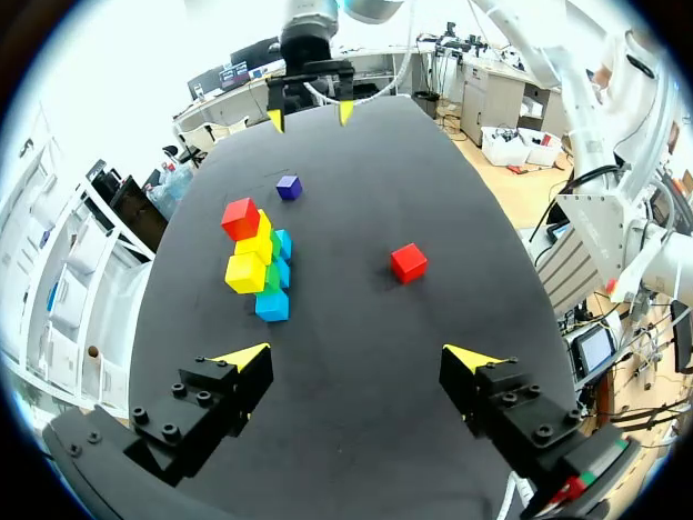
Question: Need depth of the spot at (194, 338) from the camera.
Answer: about 11.0 in

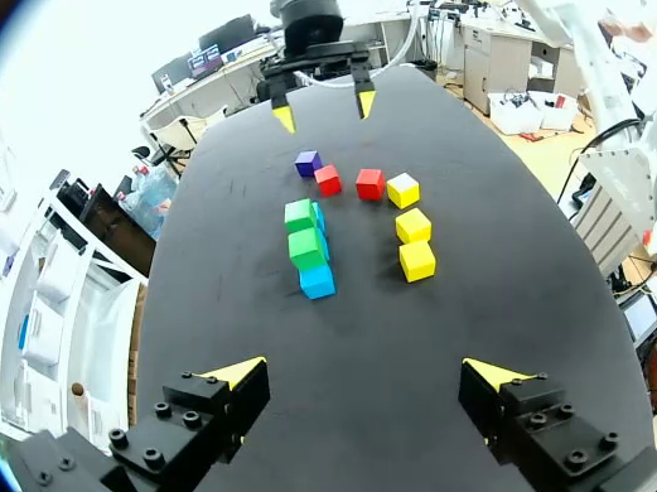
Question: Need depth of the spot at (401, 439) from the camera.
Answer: about 7.4 in

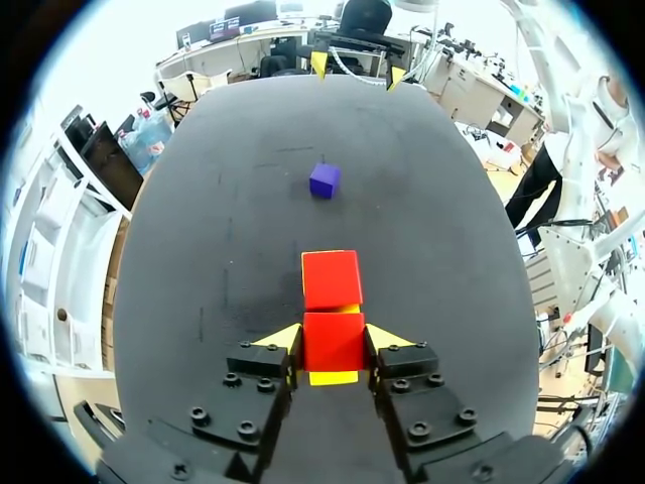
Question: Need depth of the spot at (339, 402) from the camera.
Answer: about 7.1 in

